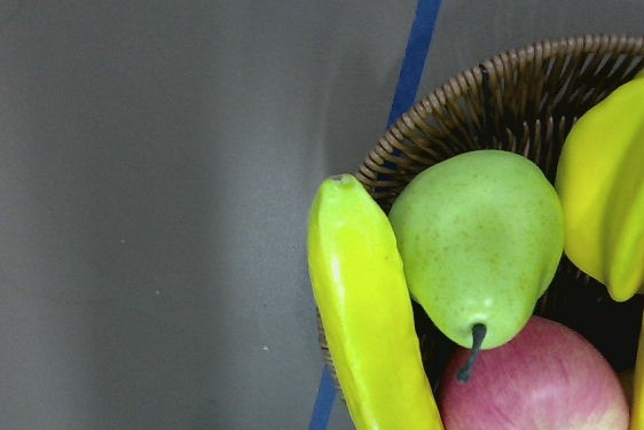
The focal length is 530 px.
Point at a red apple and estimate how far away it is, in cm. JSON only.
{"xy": [539, 408], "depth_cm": 20.9}
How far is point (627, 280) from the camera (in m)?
0.204
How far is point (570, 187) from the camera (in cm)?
21.5
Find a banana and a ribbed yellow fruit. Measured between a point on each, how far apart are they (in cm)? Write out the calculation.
Banana: pixel (367, 341), depth ≈ 19.8 cm
Ribbed yellow fruit: pixel (636, 180), depth ≈ 18.6 cm
Difference across the image ≈ 11.2 cm
Depth difference = 19.8 - 18.6 = 1.2 cm
Total distance = sqrt(difference across the image^2 + depth difference^2) = sqrt(11.2^2 + 1.2^2) = 11.3 cm
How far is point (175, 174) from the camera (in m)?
0.253
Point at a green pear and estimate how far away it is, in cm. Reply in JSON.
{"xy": [476, 243], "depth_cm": 18.9}
